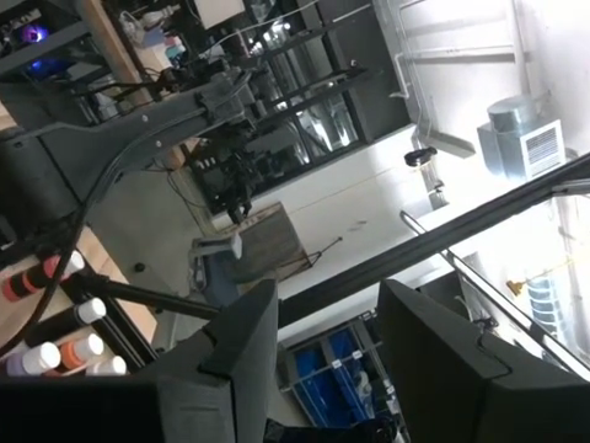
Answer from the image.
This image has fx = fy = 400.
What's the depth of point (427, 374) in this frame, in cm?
7.6 cm

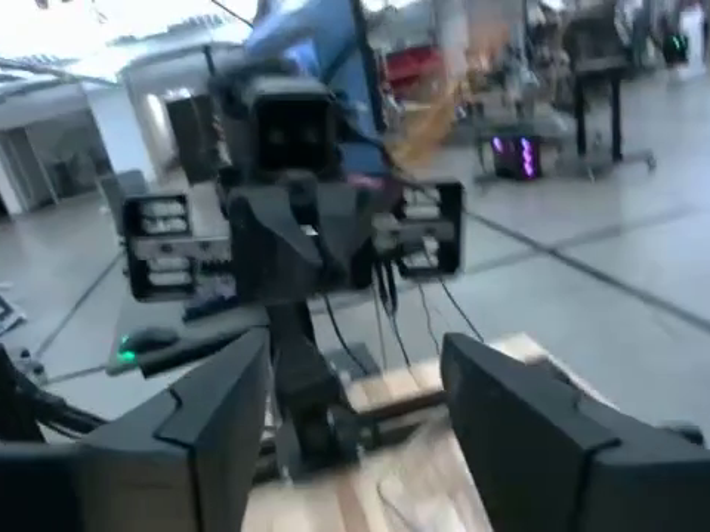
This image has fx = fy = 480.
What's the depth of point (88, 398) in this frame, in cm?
257.8 cm

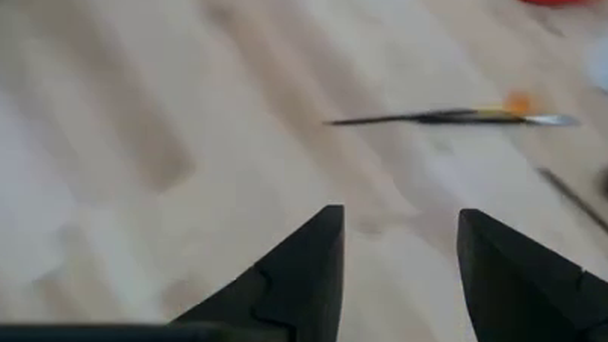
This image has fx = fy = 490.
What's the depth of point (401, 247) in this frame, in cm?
42.1 cm

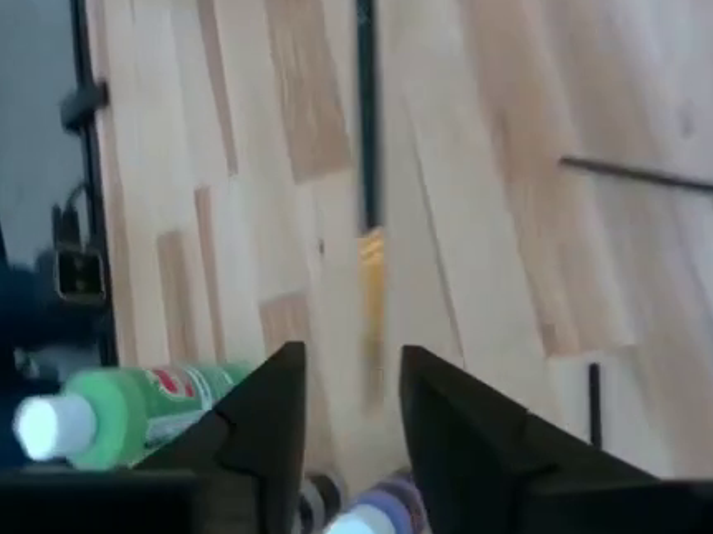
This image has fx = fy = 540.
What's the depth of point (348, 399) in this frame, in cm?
34.6 cm

